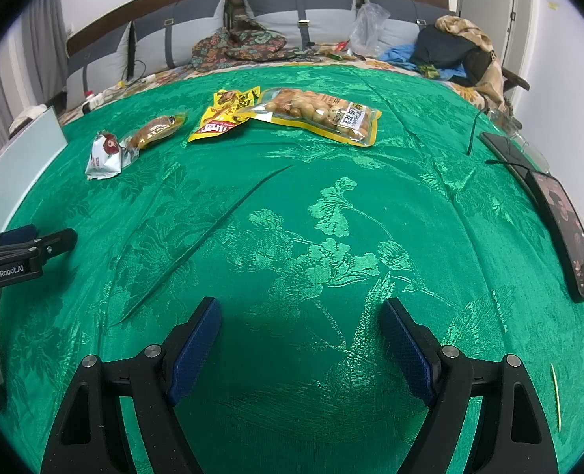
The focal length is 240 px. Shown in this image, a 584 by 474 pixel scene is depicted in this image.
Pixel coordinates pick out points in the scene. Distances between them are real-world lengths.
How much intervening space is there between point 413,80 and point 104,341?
2.039ft

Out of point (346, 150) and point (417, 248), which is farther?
point (346, 150)

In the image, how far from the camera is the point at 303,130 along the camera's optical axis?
0.228m

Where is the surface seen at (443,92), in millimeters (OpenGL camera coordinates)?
(307, 295, -359)

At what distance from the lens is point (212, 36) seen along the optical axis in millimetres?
809

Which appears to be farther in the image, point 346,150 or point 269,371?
point 346,150

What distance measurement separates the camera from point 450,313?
0.110 metres

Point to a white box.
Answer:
(21, 161)

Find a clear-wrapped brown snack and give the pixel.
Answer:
(157, 128)

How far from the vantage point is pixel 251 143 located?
0.216 m

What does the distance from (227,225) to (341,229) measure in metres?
0.072

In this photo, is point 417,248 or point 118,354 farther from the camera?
point 417,248

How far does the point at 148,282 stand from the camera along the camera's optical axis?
0.129 m

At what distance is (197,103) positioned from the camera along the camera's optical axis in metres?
0.307

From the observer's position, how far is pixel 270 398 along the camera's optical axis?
92 mm

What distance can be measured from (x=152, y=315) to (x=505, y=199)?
29.9 cm

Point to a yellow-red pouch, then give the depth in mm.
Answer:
[222,114], 234 mm

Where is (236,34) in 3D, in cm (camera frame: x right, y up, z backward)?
(-27.4, 97.6, -85.0)

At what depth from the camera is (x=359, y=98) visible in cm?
29.0

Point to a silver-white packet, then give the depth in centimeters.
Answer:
[103, 155], 19.3 centimeters

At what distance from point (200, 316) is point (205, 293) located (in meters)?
0.034

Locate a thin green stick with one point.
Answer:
(556, 393)
